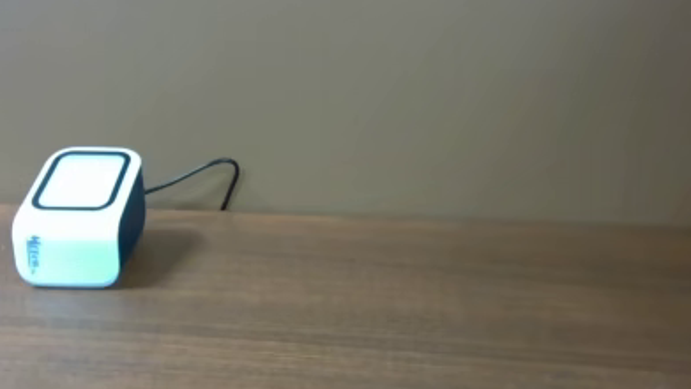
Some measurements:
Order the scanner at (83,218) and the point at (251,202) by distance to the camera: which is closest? scanner at (83,218)
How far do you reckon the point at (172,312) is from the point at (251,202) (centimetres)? 21.4
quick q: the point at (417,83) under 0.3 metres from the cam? no
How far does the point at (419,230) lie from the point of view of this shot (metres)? 0.604
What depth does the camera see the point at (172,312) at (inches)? 17.6
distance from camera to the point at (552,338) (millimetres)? 433
